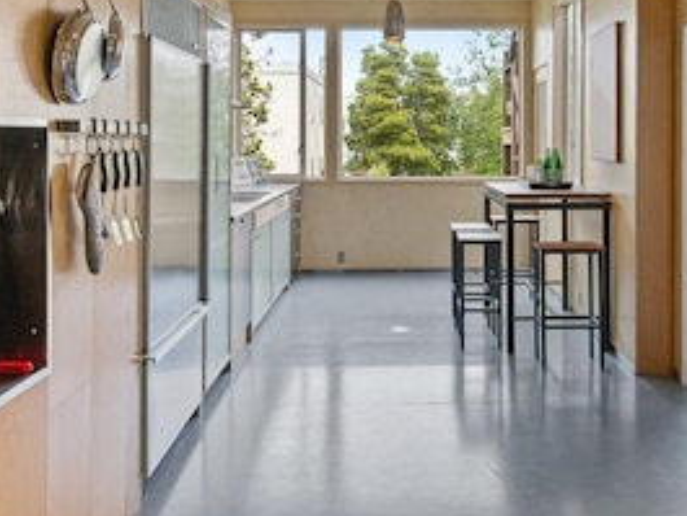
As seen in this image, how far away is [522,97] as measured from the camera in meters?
8.15

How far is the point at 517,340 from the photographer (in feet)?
18.7

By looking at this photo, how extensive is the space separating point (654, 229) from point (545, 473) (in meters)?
1.80

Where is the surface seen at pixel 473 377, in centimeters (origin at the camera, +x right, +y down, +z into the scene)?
(77, 67, 477)

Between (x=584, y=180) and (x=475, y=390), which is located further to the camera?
(x=584, y=180)

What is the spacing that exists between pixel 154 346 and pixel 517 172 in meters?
5.80

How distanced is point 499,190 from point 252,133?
3.65 meters

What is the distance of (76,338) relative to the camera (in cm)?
245

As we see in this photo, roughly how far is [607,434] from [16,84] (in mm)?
3013

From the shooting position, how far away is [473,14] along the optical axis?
26.5 ft

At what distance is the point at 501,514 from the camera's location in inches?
121

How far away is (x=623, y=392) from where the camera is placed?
175 inches

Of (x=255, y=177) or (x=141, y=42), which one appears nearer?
(x=141, y=42)

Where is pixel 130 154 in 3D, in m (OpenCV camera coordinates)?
(-0.73, -0.37, 2.82)

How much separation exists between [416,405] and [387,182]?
14.3ft

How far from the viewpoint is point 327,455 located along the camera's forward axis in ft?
12.1

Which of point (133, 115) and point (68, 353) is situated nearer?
point (68, 353)

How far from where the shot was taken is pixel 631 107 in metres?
4.53

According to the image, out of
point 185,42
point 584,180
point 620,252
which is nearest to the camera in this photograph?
point 185,42

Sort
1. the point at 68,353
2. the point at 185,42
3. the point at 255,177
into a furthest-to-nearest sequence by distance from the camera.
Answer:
the point at 255,177 → the point at 185,42 → the point at 68,353

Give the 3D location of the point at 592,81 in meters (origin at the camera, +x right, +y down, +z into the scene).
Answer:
(1.75, -1.24, 5.40)

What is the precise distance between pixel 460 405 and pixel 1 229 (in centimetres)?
270

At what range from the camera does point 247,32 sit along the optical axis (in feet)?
27.3
